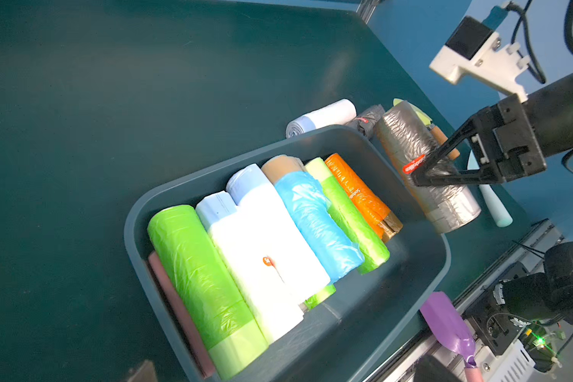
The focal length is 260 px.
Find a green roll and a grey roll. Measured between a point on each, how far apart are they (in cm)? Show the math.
Green roll: at (199, 274), depth: about 21.6 cm
Grey roll: at (449, 205), depth: about 28.9 cm
Offset in the image plane: about 26.3 cm
Depth offset = 28.9 - 21.6 = 7.3 cm
Distance = sqrt(offset in the image plane^2 + depth offset^2) = sqrt(26.3^2 + 7.3^2) = 27.3 cm
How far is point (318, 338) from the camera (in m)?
0.312
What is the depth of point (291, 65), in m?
0.526
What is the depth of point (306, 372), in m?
0.280
